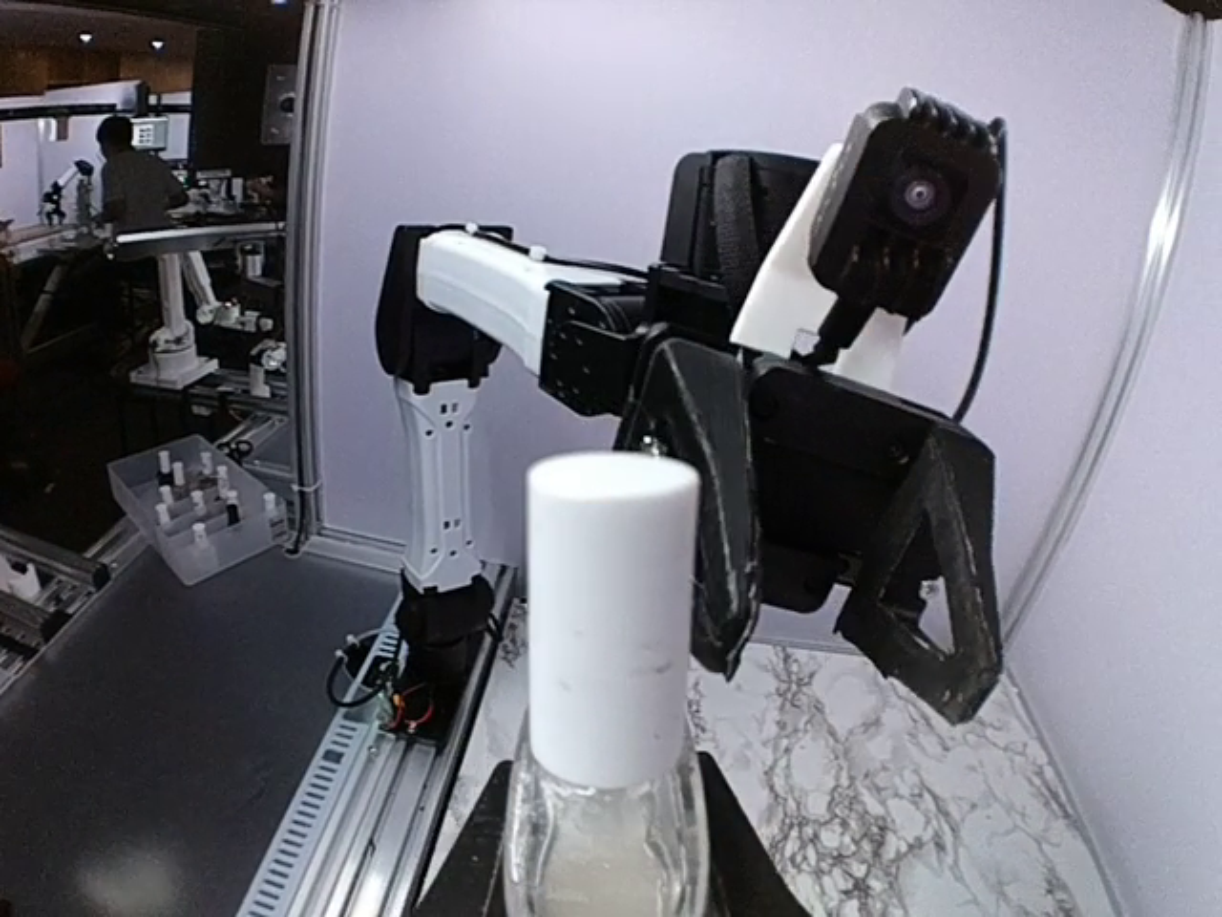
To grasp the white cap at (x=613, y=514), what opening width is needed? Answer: ~0.6 inches.
